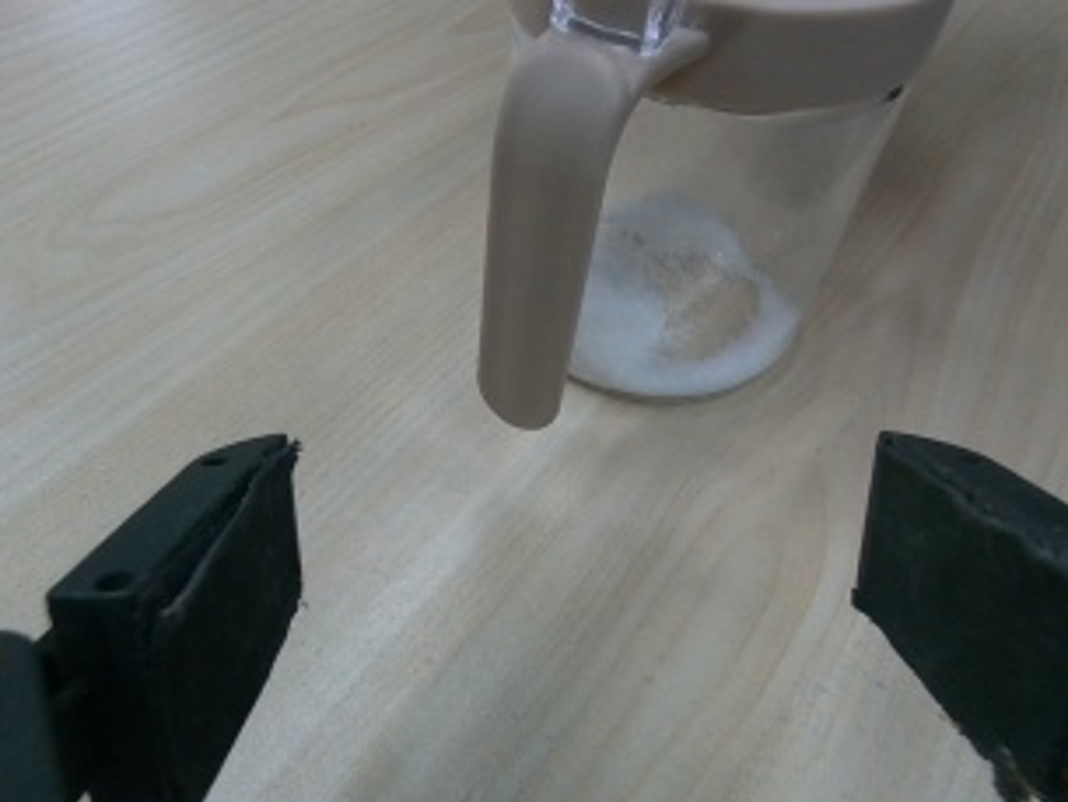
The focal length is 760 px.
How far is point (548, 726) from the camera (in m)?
0.135
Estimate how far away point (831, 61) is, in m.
0.114
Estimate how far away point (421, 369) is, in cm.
18.6
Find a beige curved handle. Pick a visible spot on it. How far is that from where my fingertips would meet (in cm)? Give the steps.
Where the fingertips would meet: at (586, 471), depth ≈ 11.4 cm
Beige curved handle: at (579, 78), depth ≈ 10.3 cm
Forward = object depth - fingertip depth = 10.3 - 11.4 = -1.1 cm
Right of the fingertips ≈ -0.2 cm
Down from the fingertips ≈ -5.4 cm
Total distance = sqrt(forward^2 + right^2 + down^2) = sqrt((-1.1)^2 + (-0.2)^2 + (-5.4)^2) = 5.5 cm
